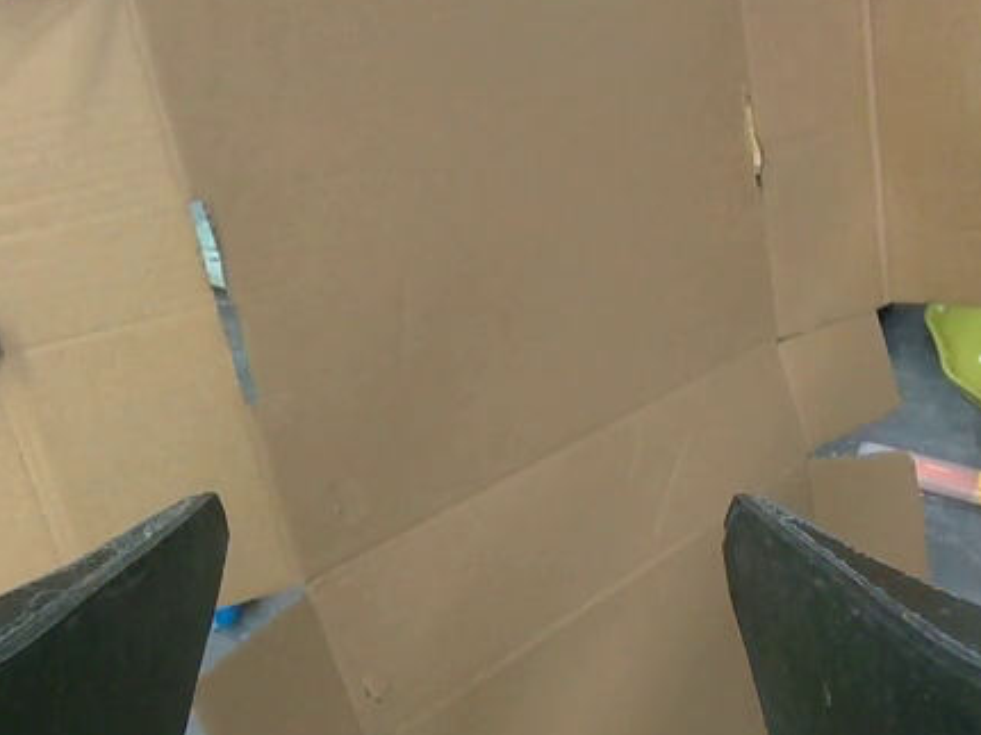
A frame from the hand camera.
<question>Side offset from my fingertips to the paper box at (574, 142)? [cm] Return JSON. Positive means right.</question>
<answer>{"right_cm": 3.3}</answer>
<question>Checking: how far is the paper box from my camera right now? [cm] Return JSON.</question>
<answer>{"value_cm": 29.4}</answer>
